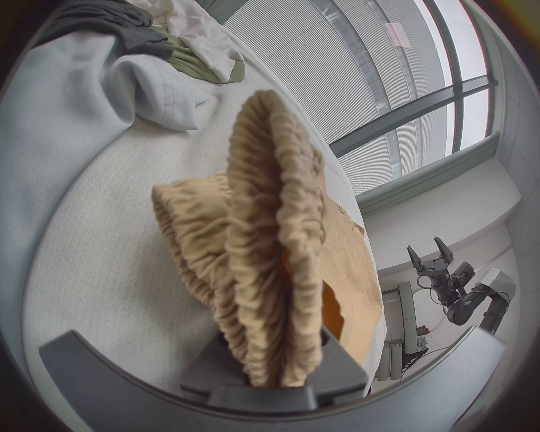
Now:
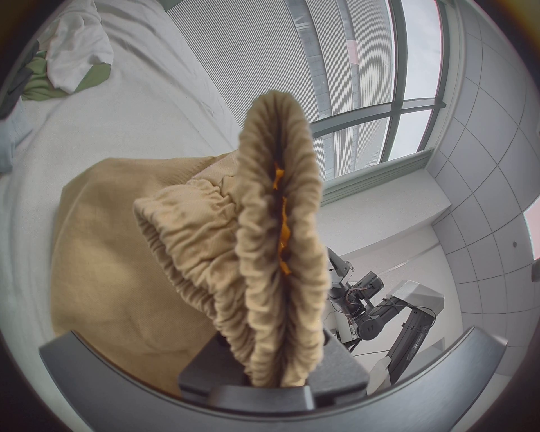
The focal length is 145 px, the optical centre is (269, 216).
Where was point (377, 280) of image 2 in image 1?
[470, 268]
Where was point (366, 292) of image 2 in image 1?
[461, 280]
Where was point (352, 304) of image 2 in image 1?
[451, 292]
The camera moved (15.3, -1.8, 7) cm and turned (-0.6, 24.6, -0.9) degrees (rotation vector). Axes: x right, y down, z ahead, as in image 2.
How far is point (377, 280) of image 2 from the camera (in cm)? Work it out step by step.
Match in image 1: (470, 268)
Lens distortion: too large to triangulate
Estimated depth: about 30.2 cm
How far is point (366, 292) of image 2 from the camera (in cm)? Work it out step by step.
Match in image 1: (461, 280)
Lens distortion: too large to triangulate
Estimated depth: about 30.6 cm
